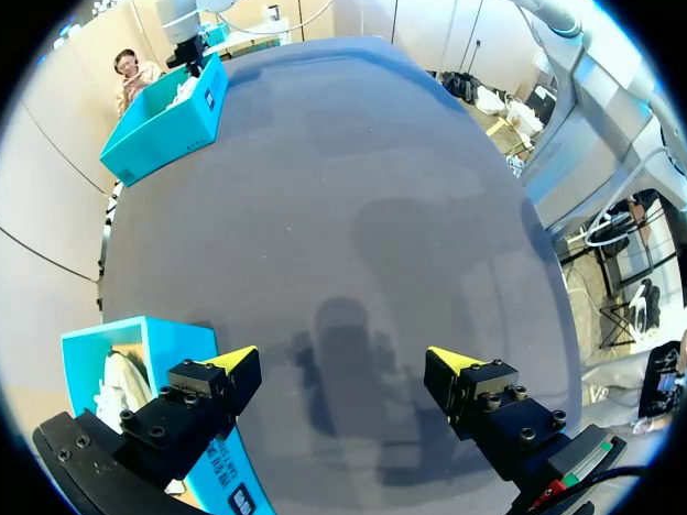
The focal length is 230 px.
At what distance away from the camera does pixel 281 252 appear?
335 mm

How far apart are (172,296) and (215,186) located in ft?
0.714

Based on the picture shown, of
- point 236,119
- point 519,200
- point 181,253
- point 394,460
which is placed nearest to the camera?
point 394,460

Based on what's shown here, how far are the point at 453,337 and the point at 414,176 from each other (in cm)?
27.5

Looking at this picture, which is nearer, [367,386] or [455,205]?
[367,386]

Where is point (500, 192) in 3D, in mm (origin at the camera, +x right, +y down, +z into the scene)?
(315, -134, 379)

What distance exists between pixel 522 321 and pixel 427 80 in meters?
0.696

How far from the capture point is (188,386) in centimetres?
6.0

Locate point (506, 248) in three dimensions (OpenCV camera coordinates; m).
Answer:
(0.288, -0.018, 0.337)

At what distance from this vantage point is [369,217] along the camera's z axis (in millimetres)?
354

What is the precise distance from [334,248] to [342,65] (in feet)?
2.092

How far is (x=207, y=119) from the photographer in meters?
0.389

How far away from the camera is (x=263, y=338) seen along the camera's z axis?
29.3 cm

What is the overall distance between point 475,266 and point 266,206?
0.350m

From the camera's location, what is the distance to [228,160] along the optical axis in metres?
0.406

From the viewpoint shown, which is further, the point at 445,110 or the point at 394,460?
the point at 445,110

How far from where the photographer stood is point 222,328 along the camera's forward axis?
296 mm

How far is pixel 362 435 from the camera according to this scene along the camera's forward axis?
0.246m

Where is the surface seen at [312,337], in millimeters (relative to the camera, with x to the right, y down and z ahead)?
(-42, 106, 294)

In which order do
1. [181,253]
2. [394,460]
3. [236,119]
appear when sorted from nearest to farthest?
1. [394,460]
2. [181,253]
3. [236,119]

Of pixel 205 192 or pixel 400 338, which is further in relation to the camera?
pixel 205 192

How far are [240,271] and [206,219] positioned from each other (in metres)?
0.129

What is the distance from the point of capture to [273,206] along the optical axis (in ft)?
1.191
